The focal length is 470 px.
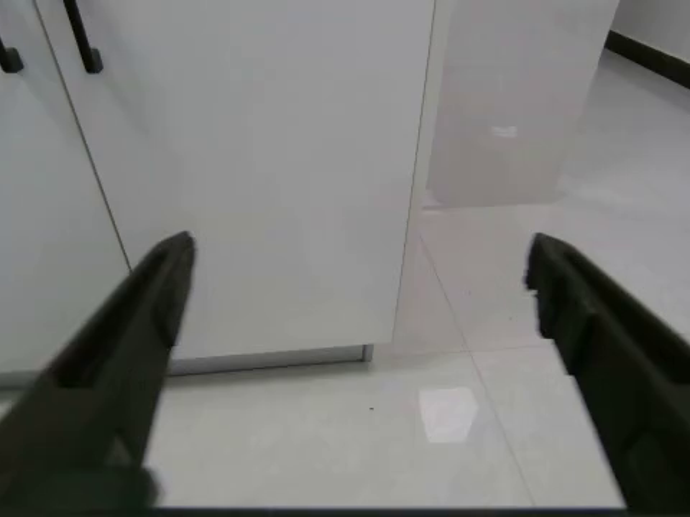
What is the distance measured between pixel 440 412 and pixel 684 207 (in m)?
0.983

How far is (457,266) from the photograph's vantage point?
1076 mm

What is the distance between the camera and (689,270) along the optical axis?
3.566ft

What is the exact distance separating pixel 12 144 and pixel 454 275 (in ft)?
2.749

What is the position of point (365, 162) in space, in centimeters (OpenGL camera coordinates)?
(2.3, 11.4, -56.2)

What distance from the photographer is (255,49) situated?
1.528ft

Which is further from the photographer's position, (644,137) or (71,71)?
(644,137)

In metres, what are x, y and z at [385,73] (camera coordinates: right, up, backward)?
(0.042, 0.195, -0.495)

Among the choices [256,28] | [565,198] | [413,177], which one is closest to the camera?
[256,28]

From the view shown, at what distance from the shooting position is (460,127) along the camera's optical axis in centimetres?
118.7

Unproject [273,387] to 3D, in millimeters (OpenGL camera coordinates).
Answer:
(-129, -229, -830)

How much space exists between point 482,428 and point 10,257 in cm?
73.5

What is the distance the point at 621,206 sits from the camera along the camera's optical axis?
1285 mm

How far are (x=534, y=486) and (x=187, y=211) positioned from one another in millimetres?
622

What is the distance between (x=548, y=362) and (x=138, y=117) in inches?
30.52

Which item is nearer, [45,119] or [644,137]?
[45,119]

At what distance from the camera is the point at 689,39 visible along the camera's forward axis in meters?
1.848

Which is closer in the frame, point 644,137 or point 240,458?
point 240,458

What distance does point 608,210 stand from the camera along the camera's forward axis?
126.8cm

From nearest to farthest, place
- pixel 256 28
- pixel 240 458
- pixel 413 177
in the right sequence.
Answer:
pixel 256 28, pixel 413 177, pixel 240 458

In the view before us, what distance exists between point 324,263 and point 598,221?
2.945 ft

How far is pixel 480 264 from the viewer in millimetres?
1083

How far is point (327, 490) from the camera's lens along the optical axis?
0.693m
